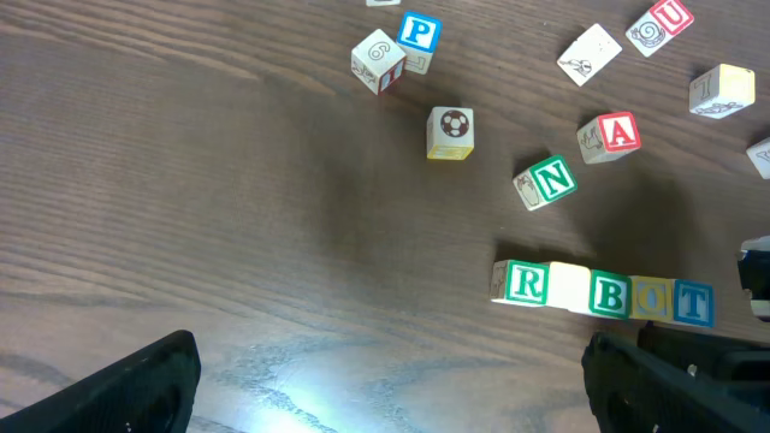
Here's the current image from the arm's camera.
the pale yellow-faced cube seen at (450, 120) fingertip range (cm): 22
fingers to the blue-lettered cube seen at (421, 28) forward along the gripper's pointing direction (cm): 26
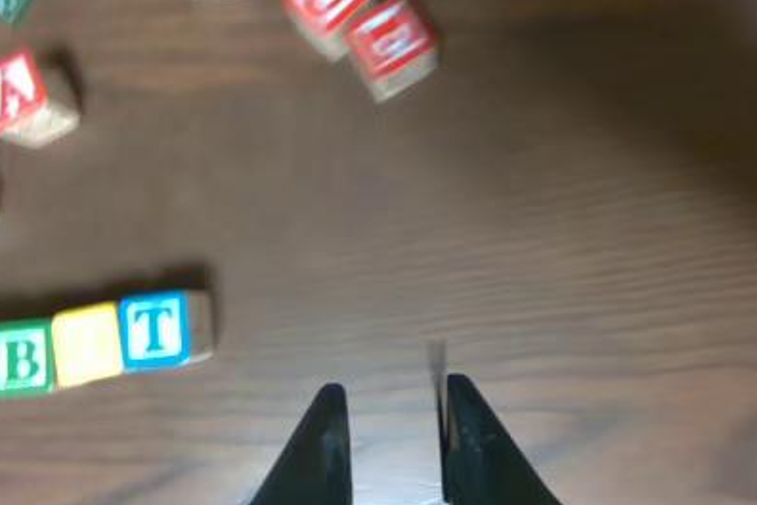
the plain yellow cube seen at (88, 360) fingertip range (cm): 22
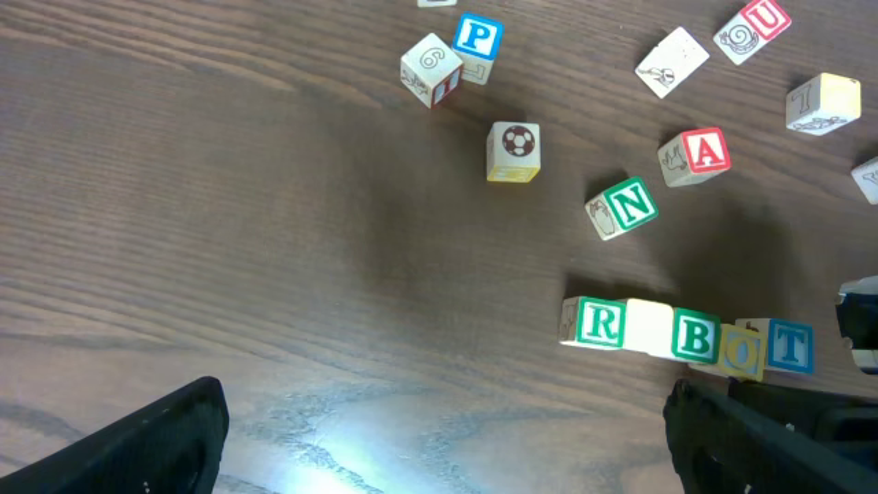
the blue-lettered cube seen at (480, 32) fingertip range (cm): 27
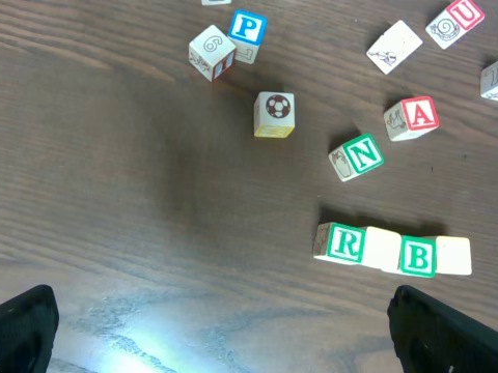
the blue-lettered cube seen at (249, 22) fingertip range (cm): 27
